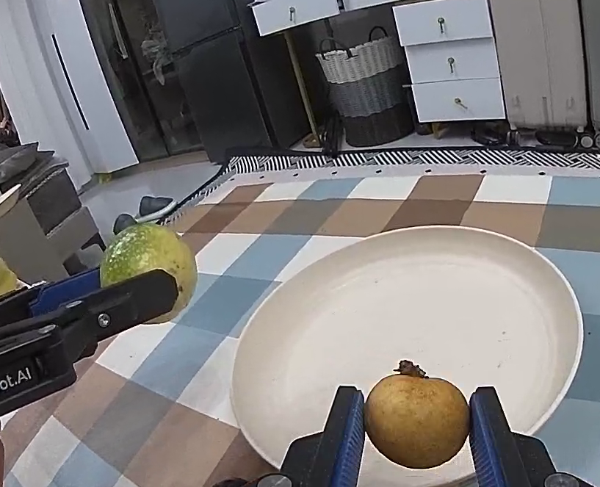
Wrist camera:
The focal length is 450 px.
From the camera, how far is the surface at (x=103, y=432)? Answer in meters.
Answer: 0.29 metres
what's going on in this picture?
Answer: two grippers are each holding a round fruit, one brownish and one green and yellow, near a big pale plate on a checkered cloth, with drawers and a woven basket in the background.
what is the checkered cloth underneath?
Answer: a large round cream plate
